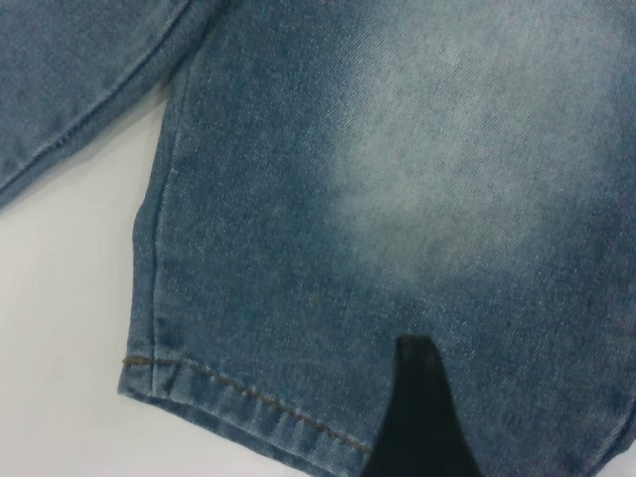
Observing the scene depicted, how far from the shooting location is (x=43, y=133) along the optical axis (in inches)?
10.04

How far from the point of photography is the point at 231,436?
26.1 cm

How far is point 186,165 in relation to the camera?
0.821 feet

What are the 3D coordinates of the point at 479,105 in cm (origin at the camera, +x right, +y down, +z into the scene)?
(6.0, -5.4, 23.6)

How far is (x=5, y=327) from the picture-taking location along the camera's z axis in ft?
0.885

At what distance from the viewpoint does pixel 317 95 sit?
24.2 centimetres

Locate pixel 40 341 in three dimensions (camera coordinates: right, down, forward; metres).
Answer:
(-0.124, 0.042, 0.268)

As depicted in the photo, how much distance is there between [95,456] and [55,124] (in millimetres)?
143

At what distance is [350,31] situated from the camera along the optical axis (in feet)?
0.785

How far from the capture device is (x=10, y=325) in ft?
0.884

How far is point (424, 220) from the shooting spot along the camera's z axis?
0.240 metres

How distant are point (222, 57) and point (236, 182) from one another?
0.164 feet

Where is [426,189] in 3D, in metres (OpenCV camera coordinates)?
(0.040, -0.022, 0.240)

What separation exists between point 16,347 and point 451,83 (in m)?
0.216

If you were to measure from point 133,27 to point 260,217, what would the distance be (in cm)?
9.0

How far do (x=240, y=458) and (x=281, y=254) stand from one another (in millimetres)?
90

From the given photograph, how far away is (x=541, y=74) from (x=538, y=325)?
9.6 centimetres

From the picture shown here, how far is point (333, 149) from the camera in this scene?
0.797 feet
